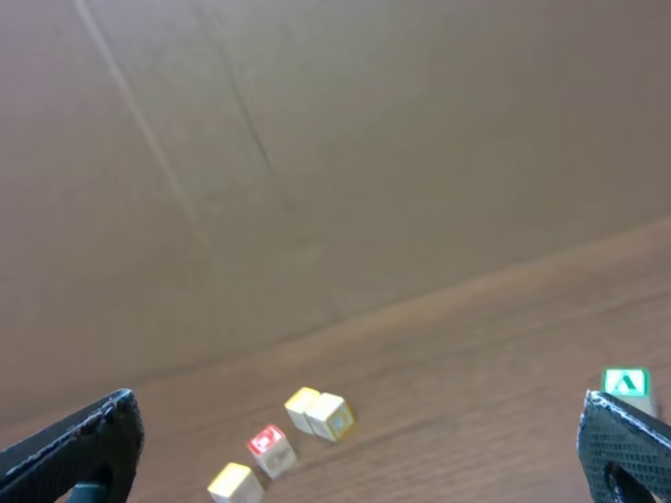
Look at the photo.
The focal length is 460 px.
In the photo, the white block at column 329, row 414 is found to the left of the gripper.
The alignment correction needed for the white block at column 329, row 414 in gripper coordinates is 0.029m left and 0.249m down.
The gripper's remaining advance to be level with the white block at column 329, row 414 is 0.254m.
